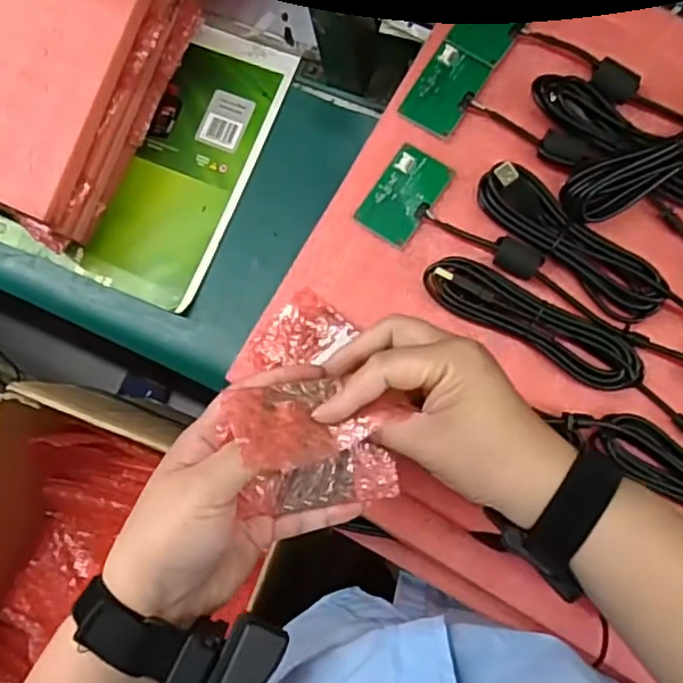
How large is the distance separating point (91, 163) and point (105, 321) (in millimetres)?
150

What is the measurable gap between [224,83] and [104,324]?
0.272 metres

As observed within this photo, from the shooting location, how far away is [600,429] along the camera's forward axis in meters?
0.435

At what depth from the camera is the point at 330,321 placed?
1.506 feet

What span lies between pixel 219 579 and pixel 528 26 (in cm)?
42.1

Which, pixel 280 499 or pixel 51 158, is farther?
pixel 51 158

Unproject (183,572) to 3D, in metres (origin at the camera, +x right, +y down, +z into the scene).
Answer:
(-0.075, 0.109, 0.305)

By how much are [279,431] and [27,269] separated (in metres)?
0.433

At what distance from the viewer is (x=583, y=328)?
429 millimetres

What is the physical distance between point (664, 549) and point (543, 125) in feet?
0.977

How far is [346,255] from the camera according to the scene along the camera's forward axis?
47.8cm

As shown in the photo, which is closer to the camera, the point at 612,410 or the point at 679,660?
the point at 679,660

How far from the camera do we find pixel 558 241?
444mm

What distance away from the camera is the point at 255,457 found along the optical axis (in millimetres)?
321

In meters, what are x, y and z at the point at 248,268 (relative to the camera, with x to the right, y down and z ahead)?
(-0.090, -0.071, 0.622)

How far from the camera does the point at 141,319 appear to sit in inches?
24.71

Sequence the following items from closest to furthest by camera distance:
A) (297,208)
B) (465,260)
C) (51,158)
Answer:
(465,260) < (51,158) < (297,208)

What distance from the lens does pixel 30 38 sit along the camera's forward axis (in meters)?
0.555

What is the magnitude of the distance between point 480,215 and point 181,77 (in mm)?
380

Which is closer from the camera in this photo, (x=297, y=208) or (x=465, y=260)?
(x=465, y=260)

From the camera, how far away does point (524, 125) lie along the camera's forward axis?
18.18 inches

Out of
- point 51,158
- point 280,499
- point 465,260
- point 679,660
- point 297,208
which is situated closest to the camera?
point 679,660

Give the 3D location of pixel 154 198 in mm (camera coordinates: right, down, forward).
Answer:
(-188, -143, 646)
